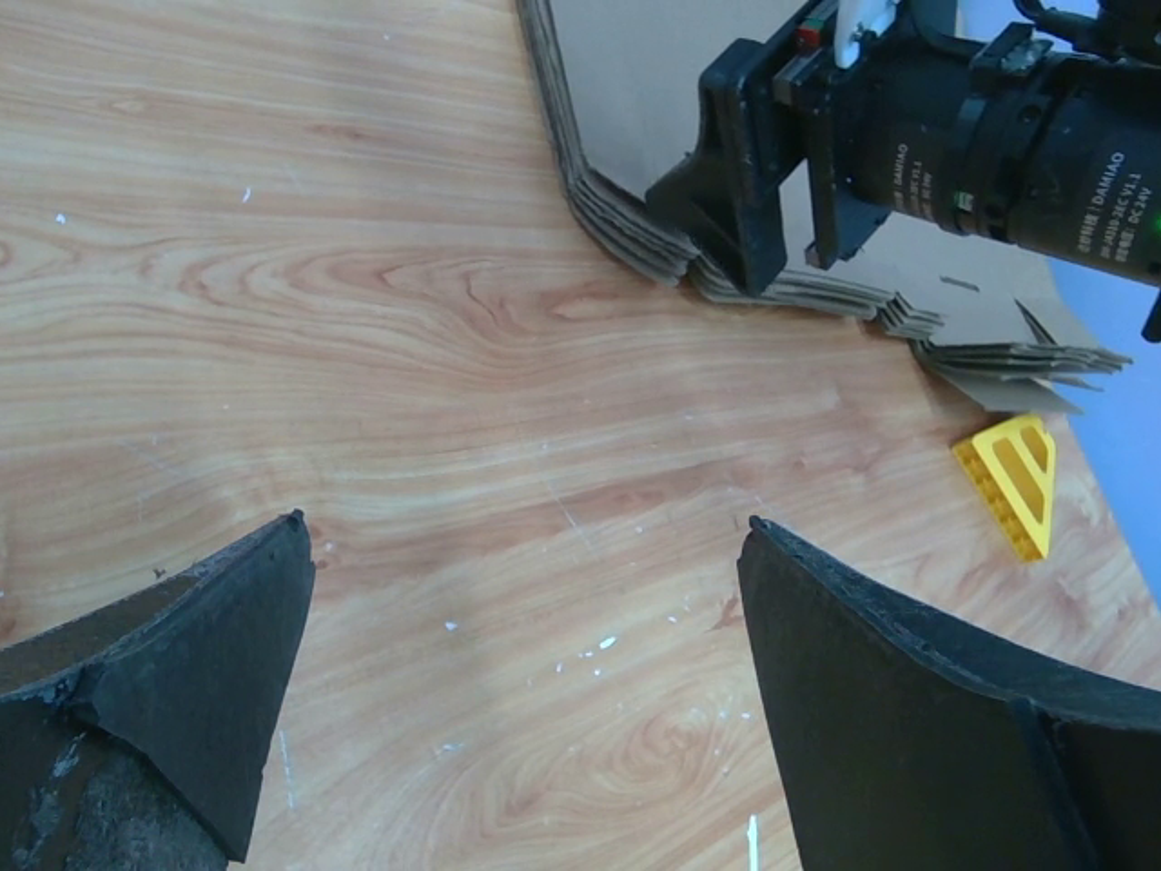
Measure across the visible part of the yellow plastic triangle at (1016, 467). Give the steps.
Physical span: about 8.1 cm
Endpoints: (992, 428), (1052, 524)
Apparent span = sqrt((1052 - 992)^2 + (524 - 428)^2) = 113 px
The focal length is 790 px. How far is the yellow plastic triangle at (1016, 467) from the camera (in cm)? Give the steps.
Depth = focal length * physical span / apparent span = 790 * 8.1 / 113 = 56.6 cm
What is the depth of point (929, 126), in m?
0.24
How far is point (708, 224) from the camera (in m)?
0.33
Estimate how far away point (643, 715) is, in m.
0.31
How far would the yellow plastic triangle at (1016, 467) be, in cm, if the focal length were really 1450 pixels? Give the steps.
Depth = focal length * physical span / apparent span = 1450 * 8.1 / 113 = 103.9 cm
